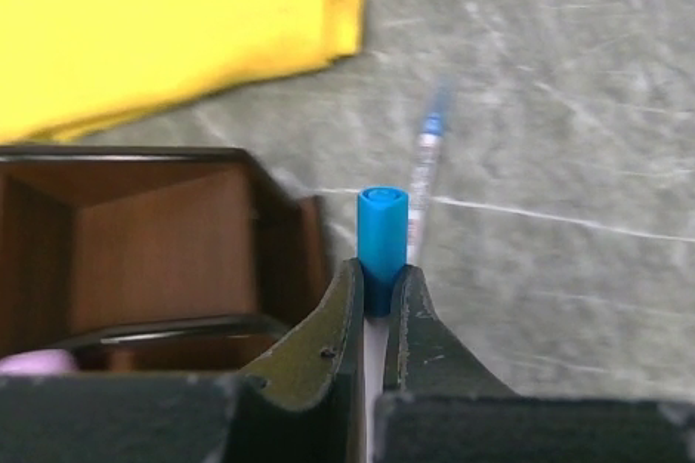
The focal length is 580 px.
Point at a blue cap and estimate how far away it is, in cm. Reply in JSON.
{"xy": [382, 206], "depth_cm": 13.2}
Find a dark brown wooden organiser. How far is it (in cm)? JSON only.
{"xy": [67, 243], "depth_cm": 25.2}
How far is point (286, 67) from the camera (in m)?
0.361
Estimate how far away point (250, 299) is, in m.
0.233
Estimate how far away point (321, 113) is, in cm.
36.6
